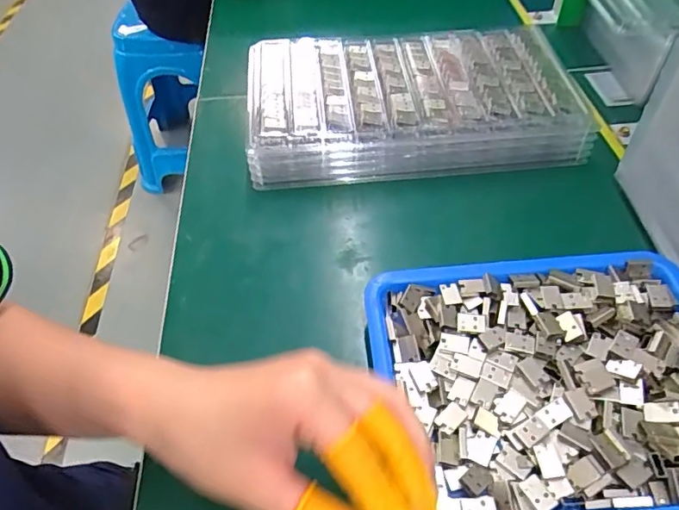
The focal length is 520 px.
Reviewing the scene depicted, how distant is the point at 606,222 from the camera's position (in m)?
0.46

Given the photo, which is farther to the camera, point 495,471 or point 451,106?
point 451,106

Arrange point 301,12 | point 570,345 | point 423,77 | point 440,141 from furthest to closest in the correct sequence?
1. point 301,12
2. point 423,77
3. point 440,141
4. point 570,345

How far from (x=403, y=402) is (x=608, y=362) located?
148 millimetres

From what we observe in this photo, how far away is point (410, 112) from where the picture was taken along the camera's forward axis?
0.46 meters

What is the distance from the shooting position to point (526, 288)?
13.88 inches

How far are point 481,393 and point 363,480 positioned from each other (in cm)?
12.9

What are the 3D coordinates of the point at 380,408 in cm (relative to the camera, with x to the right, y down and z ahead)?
(1.8, 6.9, 23.5)

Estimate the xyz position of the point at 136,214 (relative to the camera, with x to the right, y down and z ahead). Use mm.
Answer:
(-612, -123, 1575)

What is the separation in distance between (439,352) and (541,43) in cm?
34.8

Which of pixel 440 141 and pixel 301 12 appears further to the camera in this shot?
pixel 301 12

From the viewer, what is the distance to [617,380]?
31.1 cm

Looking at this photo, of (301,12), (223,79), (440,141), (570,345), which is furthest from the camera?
(301,12)

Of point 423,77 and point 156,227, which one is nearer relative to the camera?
point 423,77

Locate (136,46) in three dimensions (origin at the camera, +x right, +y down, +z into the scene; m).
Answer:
(-0.504, -0.519, 1.297)

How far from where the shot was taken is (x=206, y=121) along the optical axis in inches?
21.94

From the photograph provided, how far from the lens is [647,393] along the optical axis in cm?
30.2

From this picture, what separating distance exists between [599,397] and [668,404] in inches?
1.41

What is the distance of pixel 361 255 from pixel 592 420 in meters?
0.20

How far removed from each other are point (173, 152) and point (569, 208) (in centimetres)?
121.7

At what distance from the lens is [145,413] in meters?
0.24

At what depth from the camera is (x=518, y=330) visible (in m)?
0.34

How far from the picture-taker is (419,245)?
0.45 meters
